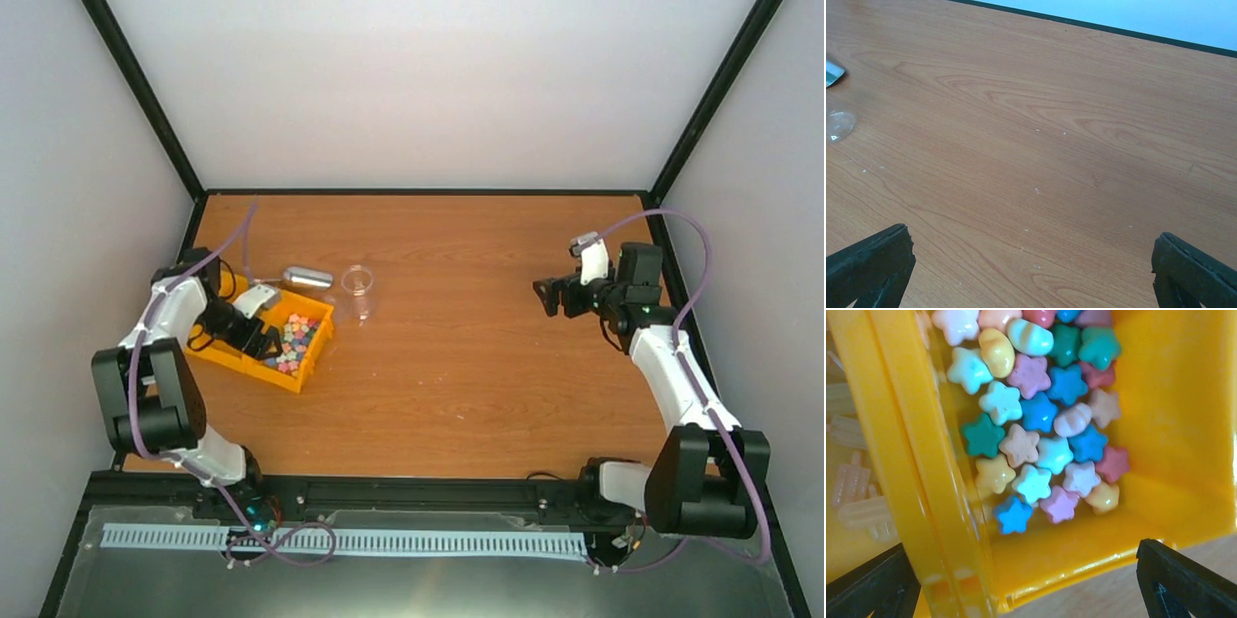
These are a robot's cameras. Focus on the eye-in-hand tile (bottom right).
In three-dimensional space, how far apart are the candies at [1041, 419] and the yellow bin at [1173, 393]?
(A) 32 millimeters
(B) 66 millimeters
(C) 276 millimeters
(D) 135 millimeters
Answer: B
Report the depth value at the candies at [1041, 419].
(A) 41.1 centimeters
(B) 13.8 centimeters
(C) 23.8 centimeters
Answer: B
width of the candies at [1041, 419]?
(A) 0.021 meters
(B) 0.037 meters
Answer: A
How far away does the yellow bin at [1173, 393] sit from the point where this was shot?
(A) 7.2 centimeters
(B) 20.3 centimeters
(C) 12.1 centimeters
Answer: C
